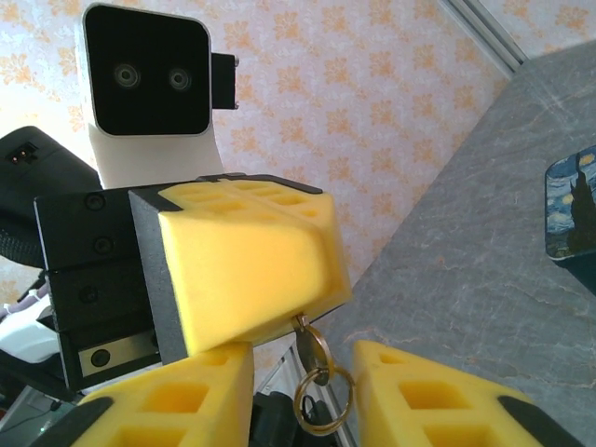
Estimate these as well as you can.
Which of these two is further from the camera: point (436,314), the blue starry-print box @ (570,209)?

Point (436,314).

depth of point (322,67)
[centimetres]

70.4cm.

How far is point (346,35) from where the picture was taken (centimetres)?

70.2cm.

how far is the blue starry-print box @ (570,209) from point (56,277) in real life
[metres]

0.397m.

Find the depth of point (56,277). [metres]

0.115m.

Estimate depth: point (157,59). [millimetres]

128mm.

